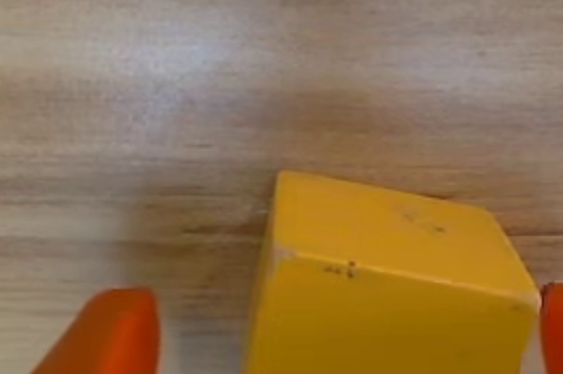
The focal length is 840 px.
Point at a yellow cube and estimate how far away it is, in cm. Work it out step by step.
Pixel: (394, 304)
Edges: (251, 317), (518, 369)
Size in the image = sqrt((518 - 251)^2 + (369 - 317)^2) = 272 px
True size ≈ 4.0 cm
Depth = focal length * true size / size in the image = 840 * 4.0 / 272 = 12.4 cm
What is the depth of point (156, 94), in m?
0.15
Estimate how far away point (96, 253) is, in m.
0.16
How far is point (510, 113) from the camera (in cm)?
15.0
